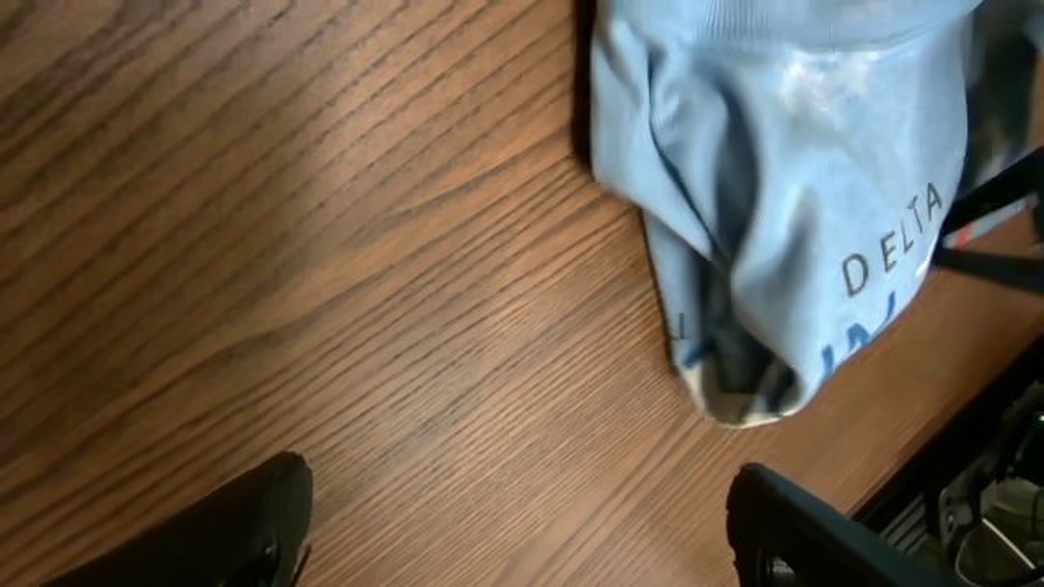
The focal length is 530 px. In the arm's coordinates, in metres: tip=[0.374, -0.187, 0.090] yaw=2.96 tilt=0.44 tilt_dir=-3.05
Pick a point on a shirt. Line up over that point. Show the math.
Shirt: pixel (783, 196)
Going straight down, the gripper lands at: (400, 303)
Gap right in the picture ≈ 0.137 m
Gap up in the picture ≈ 0.034 m
Picture right, in the arm's axes = (cos(yaw), sin(yaw)) = (cos(2.96), sin(2.96)) = (-0.984, 0.181)
Picture up, in the arm's axes = (-sin(yaw), cos(yaw)) = (-0.181, -0.984)
Move = gap right × picture right + gap up × picture up = 0.137 × (-0.984, 0.181) + 0.034 × (-0.181, -0.984) = (-0.141, -0.009) m
New position = tip + move = (0.374, -0.187) + (-0.141, -0.009) = (0.233, -0.196) m
Distance to move = √((-0.141)² + (-0.009)²) = 0.141 m
Lined up before moving (within 0.02 m)? 0.141 ≥ 0.02, so no
